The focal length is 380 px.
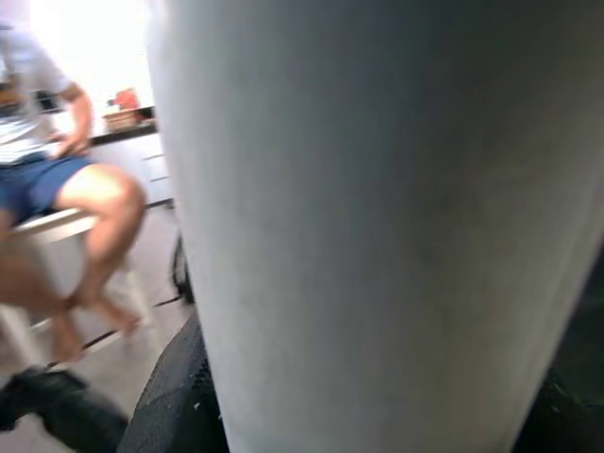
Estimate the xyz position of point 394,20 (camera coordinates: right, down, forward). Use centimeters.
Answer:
(1.0, -2.3, 4.2)

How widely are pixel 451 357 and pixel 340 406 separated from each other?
20 mm

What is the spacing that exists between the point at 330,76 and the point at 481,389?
2.09 inches

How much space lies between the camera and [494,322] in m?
0.055

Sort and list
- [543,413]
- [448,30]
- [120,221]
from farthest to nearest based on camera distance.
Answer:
[120,221] → [543,413] → [448,30]

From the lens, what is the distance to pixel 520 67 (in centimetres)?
4.4

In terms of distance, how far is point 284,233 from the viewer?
0.172 feet

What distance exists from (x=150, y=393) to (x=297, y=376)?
0.026 meters

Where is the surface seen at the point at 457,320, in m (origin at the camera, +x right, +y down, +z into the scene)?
(0.022, 0.014, 0.054)

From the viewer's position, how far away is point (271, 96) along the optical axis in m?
0.047

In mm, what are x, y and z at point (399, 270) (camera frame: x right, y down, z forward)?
(13, 6, 51)

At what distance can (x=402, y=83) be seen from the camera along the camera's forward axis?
1.75 inches

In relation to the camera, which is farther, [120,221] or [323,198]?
[120,221]

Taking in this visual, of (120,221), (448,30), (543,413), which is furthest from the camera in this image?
(120,221)

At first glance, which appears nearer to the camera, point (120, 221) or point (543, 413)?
point (543, 413)

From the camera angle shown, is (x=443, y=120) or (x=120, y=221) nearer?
(x=443, y=120)

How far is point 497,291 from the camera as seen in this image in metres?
0.053

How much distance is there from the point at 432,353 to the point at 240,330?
0.030 m

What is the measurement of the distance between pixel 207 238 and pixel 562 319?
0.198ft

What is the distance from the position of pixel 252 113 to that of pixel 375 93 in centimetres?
1.5

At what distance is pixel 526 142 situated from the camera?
4.7 centimetres

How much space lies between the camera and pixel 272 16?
44mm

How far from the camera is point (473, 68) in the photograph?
4.4 centimetres
